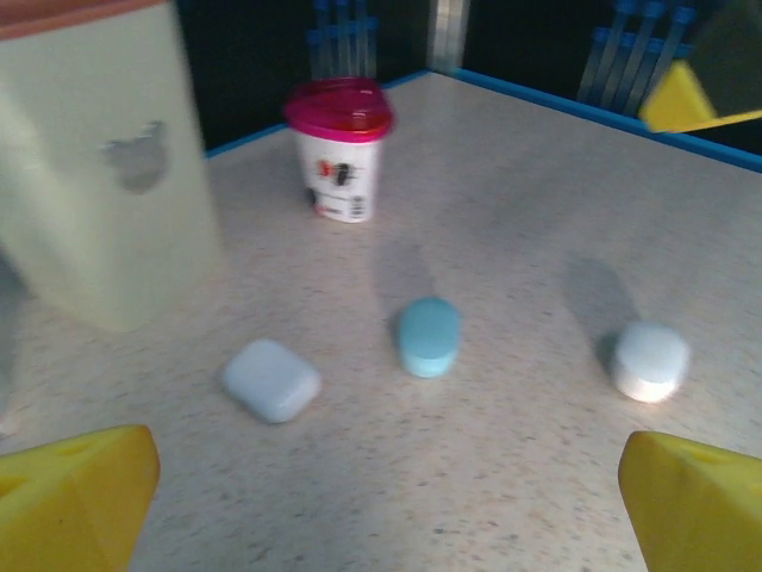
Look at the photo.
the pink-lidded cup z distance from camera = 37.7 centimeters
the pink-lidded cup length estimate = 12.9 centimeters
